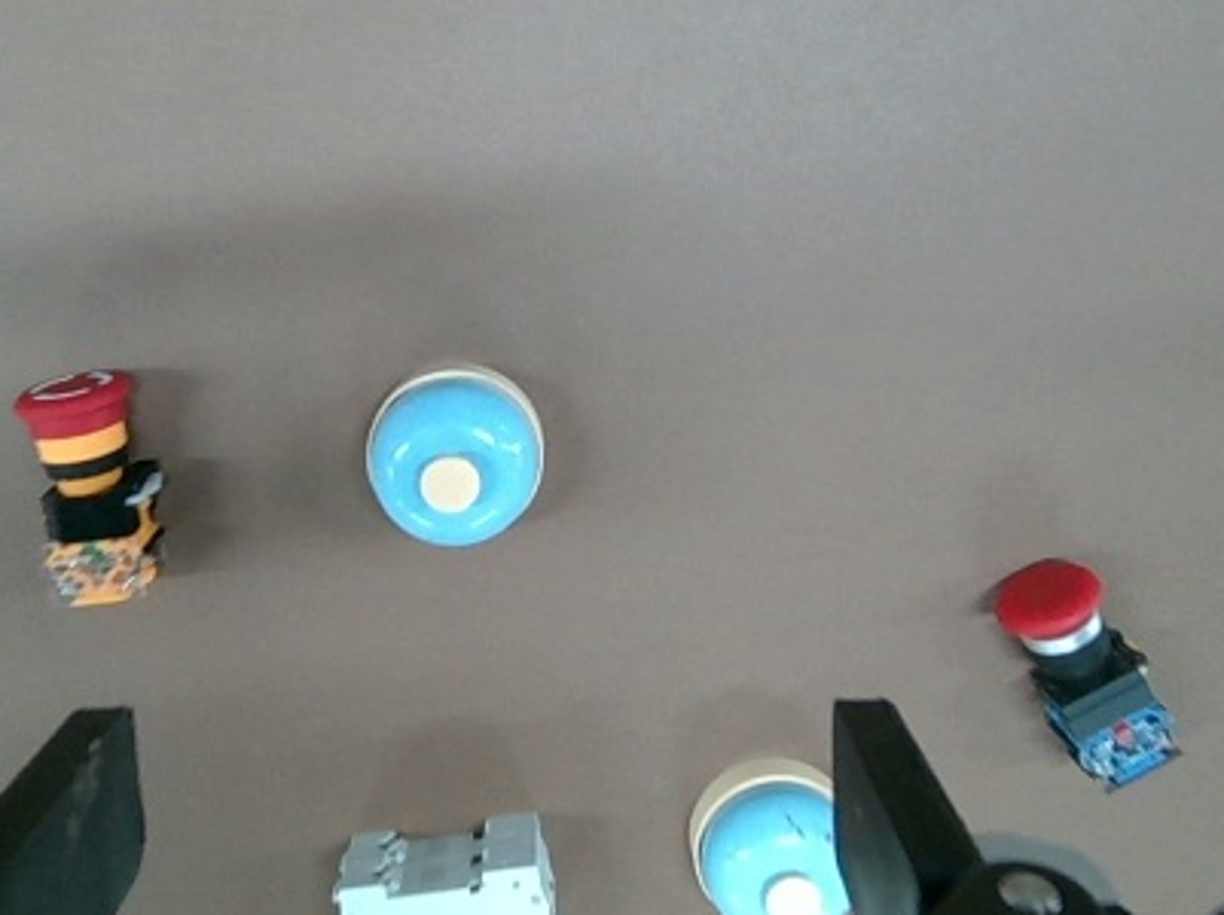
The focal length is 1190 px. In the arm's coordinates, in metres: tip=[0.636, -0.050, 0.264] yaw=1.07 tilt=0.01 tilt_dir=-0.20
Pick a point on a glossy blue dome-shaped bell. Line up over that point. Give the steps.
Glossy blue dome-shaped bell: at (456, 434)
Going straight down, the gripper lands at: (523, 367)
Gap right in the picture: about -0.023 m
Gap up in the picture: about -0.016 m
Picture right, in the arm's axes = (cos(yaw), sin(yaw)) = (cos(1.07), sin(1.07)) = (0.480, 0.877)
Picture up, in the arm's axes = (-sin(yaw), cos(yaw)) = (-0.877, 0.480)
Move = gap right * picture right + gap up * picture up = -0.023 * (0.480, 0.877) + (-0.016) * (-0.877, 0.480) = (0.003, -0.028) m
Goal = tip + move = (0.636, -0.050) + (0.003, -0.028) = (0.639, -0.078) m
Length of the move = sqrt(0.003^2 + (-0.028)^2) = 0.028 m
Lined up before moving (within 0.02 m)? 0.028 >= 0.02, so no
